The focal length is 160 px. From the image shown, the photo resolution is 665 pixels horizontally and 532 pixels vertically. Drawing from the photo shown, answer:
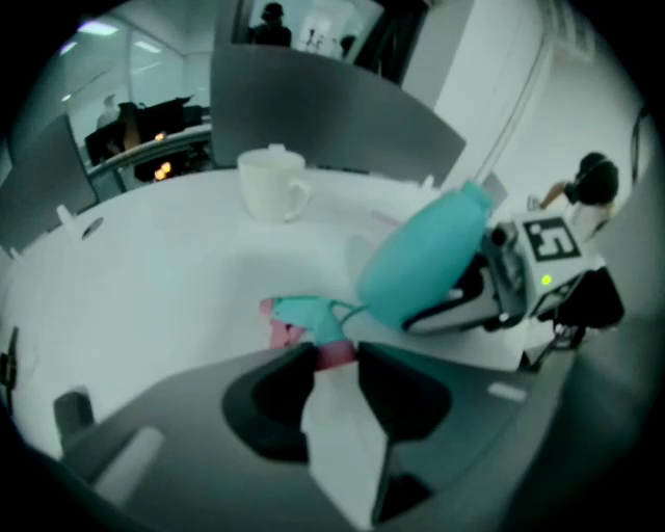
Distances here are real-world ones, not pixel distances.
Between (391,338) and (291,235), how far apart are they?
0.576ft

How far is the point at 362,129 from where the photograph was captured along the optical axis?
299 mm

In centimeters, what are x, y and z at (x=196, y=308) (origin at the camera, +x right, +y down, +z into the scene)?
(-13.4, 4.0, 12.1)

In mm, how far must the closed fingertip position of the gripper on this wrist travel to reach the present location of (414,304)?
66

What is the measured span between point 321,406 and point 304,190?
0.717 ft

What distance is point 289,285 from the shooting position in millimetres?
162

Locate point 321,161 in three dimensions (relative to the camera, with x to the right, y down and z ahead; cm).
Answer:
(-3.1, -25.9, 34.0)

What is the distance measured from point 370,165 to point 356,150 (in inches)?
2.70

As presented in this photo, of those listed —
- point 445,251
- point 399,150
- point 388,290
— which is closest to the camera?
point 445,251

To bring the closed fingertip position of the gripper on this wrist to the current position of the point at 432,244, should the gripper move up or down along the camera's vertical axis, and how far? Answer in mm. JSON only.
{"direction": "up", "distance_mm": 69}

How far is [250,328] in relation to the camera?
0.125 metres

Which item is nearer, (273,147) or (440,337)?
(440,337)

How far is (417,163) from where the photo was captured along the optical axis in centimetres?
43.4

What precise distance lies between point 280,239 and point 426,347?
22.0cm

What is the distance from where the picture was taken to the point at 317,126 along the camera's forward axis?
267 millimetres

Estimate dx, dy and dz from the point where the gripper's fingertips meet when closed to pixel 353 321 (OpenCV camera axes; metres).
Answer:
(0.012, 0.001, 0.041)

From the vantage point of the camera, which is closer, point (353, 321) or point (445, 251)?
point (445, 251)

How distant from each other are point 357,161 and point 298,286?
15.04 inches

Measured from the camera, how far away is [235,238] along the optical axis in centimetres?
18.3

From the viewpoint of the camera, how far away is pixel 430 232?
0.098 m

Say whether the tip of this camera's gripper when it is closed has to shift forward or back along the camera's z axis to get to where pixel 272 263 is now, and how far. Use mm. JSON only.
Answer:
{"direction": "forward", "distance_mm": 63}

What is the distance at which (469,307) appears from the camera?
11.0cm

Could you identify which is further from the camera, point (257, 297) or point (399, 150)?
point (399, 150)

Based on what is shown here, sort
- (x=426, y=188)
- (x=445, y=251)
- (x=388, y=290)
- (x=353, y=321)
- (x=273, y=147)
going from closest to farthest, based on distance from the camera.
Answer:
(x=445, y=251) → (x=388, y=290) → (x=353, y=321) → (x=273, y=147) → (x=426, y=188)

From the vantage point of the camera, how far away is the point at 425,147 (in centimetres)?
38.6

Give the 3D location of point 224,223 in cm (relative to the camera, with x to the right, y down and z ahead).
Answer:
(-15.7, -6.3, 19.5)
